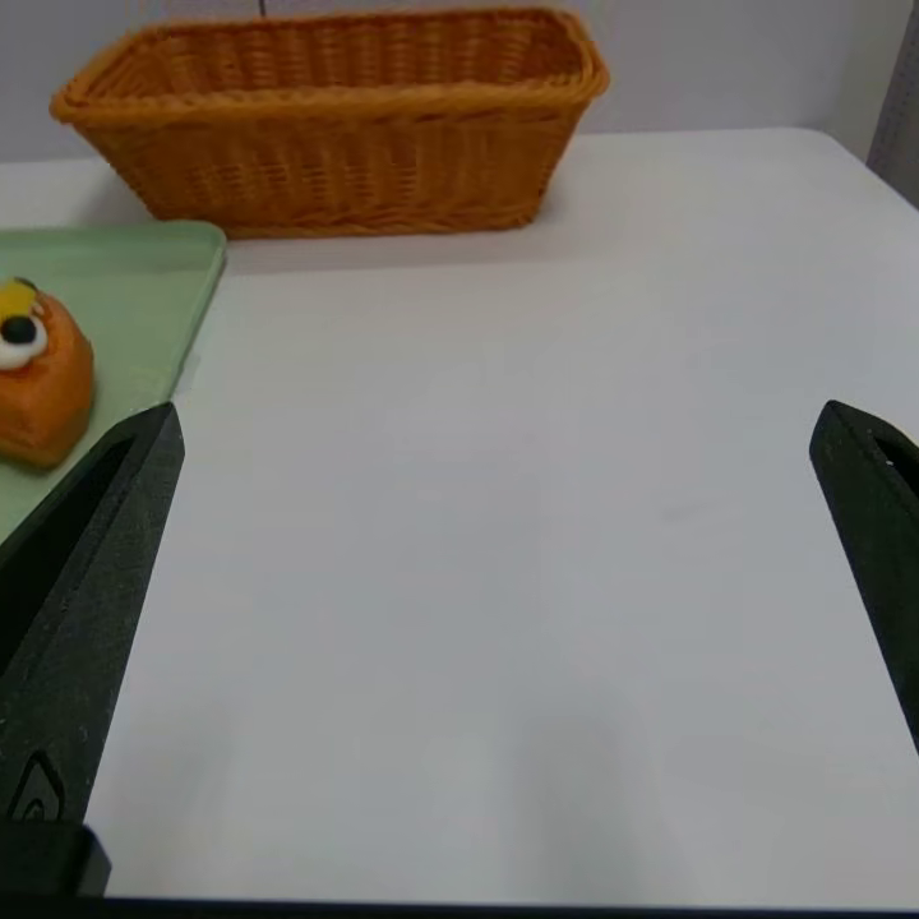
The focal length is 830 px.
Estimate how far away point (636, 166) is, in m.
0.55
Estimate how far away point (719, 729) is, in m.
0.23
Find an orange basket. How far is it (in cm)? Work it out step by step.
Location: (328, 125)
Edge pixels: (81, 134), (580, 116)
Span in pixels = √((580 − 81)² + (134 − 116)²) = 499 px
Actual span ≈ 25.6 cm
Distance = focal length × actual span / span in pixels = 830 × 25.6 / 499 = 42.6 cm
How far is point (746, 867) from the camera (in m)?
0.20
